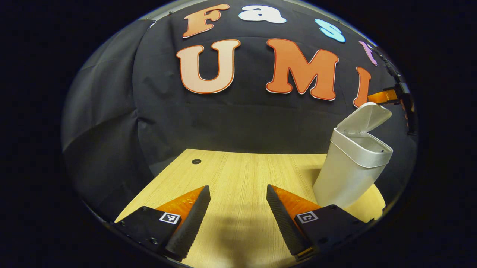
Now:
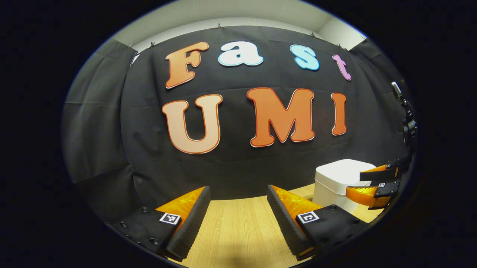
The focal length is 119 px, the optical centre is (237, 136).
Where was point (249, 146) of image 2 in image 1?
[263, 90]
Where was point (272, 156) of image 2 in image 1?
[287, 107]
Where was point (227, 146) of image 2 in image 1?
[239, 87]
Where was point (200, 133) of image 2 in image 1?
[213, 73]
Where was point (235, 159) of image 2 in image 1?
[247, 104]
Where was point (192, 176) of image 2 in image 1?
[198, 120]
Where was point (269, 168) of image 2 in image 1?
[282, 120]
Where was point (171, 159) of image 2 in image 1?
[180, 102]
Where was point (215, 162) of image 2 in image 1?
[225, 105]
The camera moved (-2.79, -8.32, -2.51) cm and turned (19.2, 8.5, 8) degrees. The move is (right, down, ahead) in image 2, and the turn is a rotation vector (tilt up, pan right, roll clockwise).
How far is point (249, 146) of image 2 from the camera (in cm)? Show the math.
Match in image 1: (263, 90)
Lens distortion: too large to triangulate
Depth ≈ 41.6 cm
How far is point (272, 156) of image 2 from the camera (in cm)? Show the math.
Match in image 1: (287, 107)
Lens distortion: too large to triangulate
Depth ≈ 42.2 cm
